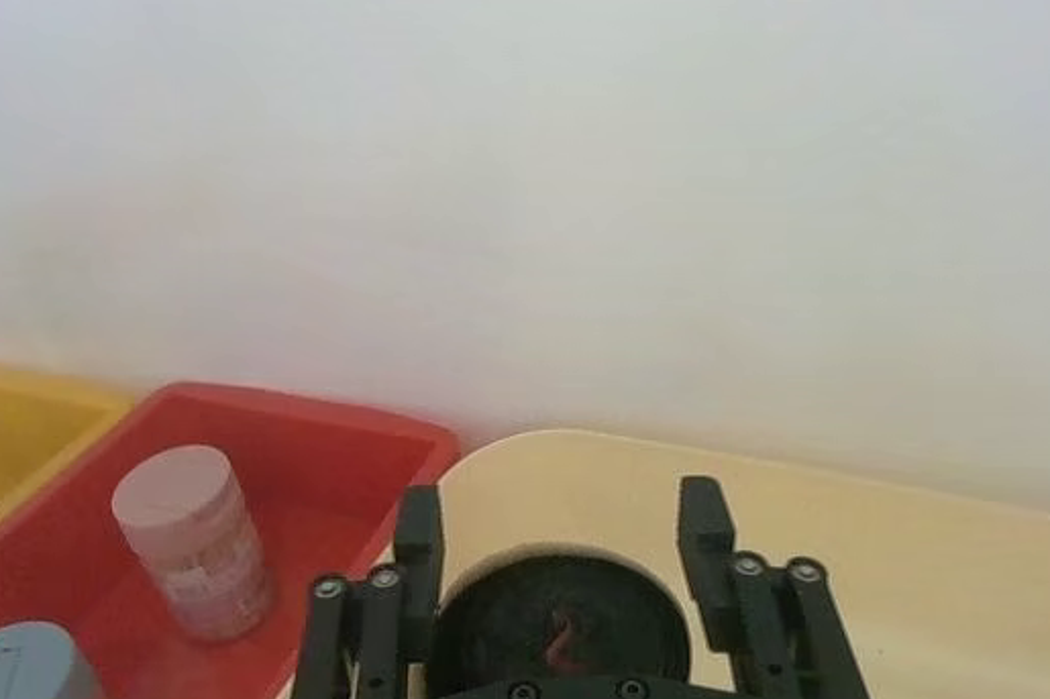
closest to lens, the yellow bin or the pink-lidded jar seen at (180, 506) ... The pink-lidded jar.
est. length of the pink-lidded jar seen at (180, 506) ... 9.1 centimetres.
